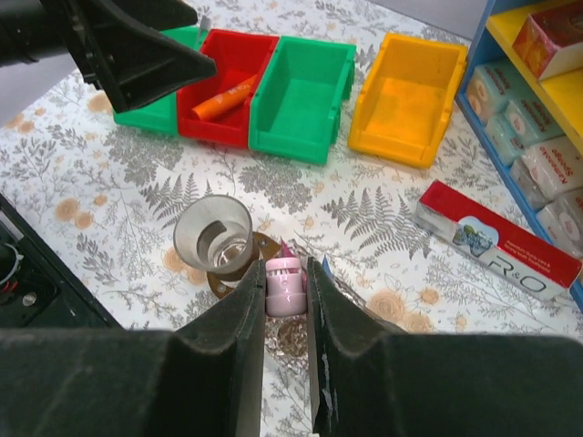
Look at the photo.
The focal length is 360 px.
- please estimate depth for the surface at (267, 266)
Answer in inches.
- 5.4 inches.
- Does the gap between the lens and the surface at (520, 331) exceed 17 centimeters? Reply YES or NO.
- YES.
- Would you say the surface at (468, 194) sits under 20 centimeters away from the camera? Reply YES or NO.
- NO.
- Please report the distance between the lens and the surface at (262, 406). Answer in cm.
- 9.2 centimeters.
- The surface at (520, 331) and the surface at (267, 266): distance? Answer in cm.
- 40.5 centimeters.
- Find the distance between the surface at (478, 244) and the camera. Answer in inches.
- 16.8 inches.
